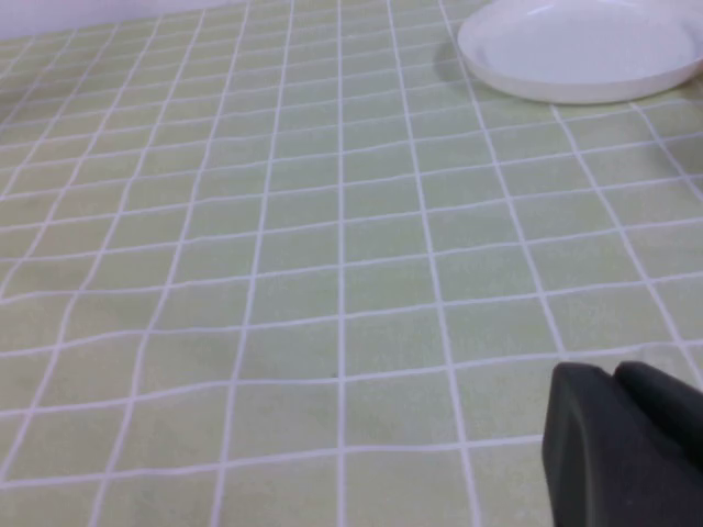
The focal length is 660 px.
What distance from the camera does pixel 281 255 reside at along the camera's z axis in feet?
1.211

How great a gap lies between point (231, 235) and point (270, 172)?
6.8 centimetres

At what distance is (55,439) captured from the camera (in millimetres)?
292

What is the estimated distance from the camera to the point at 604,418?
0.294 ft

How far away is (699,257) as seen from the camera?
31.4 centimetres

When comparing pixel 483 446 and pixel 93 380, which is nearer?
pixel 483 446

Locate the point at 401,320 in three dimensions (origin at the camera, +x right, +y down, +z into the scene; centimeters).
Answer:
(2.6, 2.3, 31.5)

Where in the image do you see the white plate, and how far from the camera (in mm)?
(582,49), 497 mm

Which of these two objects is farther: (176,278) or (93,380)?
(176,278)

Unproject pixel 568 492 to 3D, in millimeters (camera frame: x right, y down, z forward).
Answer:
(25, 24, 74)

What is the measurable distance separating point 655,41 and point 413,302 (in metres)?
0.312

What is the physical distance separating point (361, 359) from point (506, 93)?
25.7cm

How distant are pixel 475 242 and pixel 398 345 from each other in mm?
82

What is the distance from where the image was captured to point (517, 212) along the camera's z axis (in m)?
0.363

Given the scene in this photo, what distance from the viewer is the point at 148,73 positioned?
24.23 inches

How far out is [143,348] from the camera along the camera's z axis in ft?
1.075

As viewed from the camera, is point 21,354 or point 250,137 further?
point 250,137

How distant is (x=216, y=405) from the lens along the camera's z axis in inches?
11.51
